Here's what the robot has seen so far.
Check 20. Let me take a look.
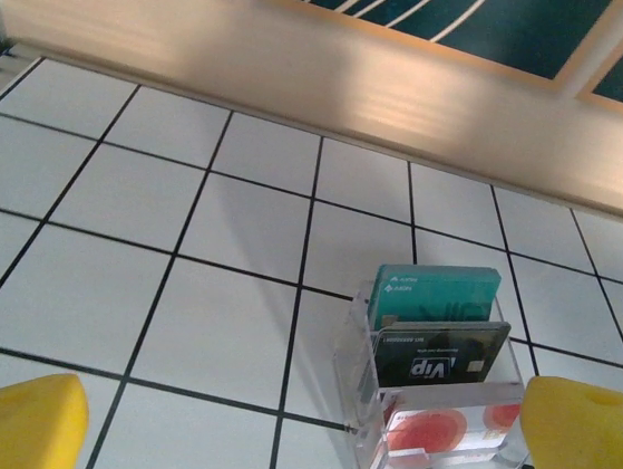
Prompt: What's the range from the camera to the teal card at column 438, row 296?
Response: about 287 mm

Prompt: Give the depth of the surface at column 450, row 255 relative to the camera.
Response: about 413 mm

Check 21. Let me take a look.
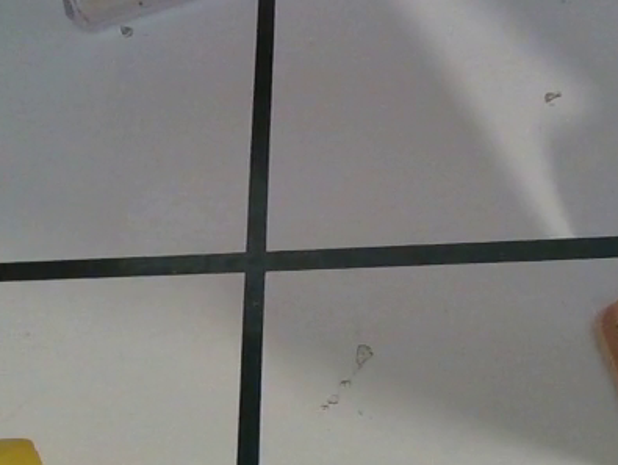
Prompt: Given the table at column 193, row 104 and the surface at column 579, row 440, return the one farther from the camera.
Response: the table at column 193, row 104

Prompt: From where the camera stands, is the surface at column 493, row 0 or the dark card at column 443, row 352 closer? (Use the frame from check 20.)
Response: the dark card at column 443, row 352

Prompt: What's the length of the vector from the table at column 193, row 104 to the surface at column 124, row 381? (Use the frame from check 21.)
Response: about 58 mm

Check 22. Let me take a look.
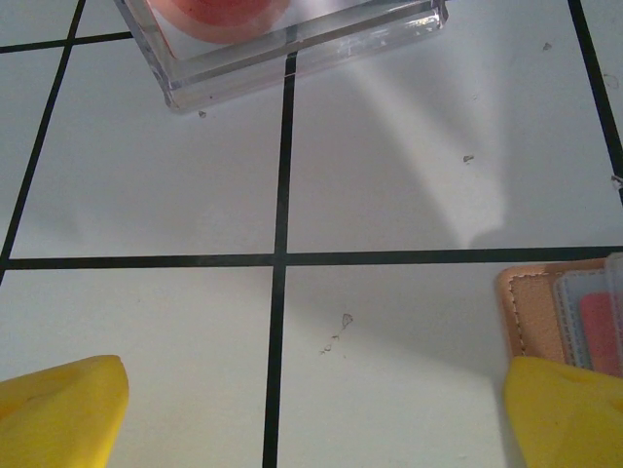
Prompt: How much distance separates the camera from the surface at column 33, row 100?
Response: about 158 mm

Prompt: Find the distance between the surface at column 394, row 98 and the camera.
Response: about 130 mm

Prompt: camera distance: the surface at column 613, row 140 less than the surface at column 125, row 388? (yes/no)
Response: no

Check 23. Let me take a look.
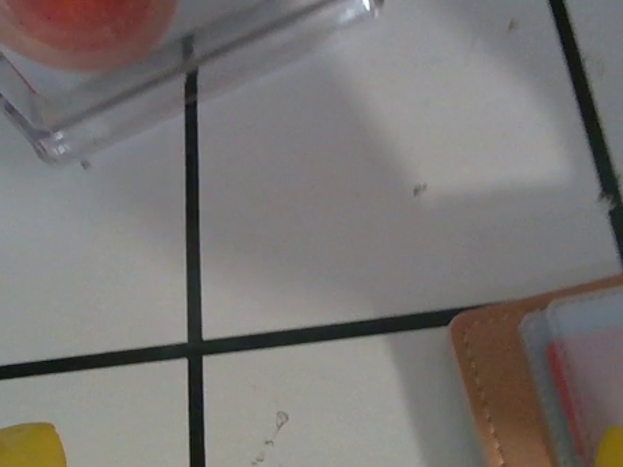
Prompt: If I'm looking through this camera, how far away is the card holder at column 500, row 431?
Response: about 105 mm

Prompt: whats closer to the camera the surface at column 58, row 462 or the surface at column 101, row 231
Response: the surface at column 58, row 462

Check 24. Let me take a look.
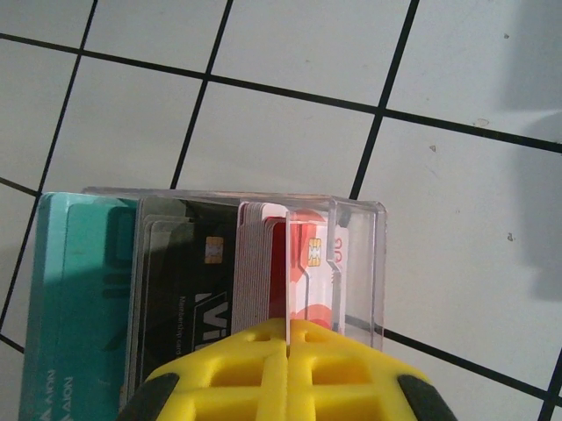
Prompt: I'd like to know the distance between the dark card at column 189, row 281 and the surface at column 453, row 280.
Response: about 114 mm

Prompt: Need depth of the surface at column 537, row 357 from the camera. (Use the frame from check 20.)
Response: about 364 mm

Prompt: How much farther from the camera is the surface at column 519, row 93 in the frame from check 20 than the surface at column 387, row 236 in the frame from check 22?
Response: 350 mm

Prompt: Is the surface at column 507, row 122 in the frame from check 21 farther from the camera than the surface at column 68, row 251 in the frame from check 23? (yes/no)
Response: no

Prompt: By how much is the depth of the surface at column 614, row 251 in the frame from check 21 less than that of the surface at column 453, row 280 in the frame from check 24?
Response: 46 mm

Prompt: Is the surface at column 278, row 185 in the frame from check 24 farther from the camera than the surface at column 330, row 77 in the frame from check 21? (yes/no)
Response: yes

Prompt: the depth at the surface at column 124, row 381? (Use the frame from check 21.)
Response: about 115 mm

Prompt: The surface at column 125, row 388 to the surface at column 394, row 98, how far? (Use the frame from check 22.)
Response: about 118 mm

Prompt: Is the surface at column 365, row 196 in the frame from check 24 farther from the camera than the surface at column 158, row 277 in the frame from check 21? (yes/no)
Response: yes

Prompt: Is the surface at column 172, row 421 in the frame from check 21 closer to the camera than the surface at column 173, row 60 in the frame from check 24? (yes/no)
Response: yes

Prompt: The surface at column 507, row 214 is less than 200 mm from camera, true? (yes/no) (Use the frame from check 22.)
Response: yes

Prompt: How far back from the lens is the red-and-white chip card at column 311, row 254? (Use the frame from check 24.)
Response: about 134 mm

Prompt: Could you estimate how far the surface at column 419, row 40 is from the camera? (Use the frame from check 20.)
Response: about 436 mm

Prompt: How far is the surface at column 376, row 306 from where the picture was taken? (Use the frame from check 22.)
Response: about 109 mm

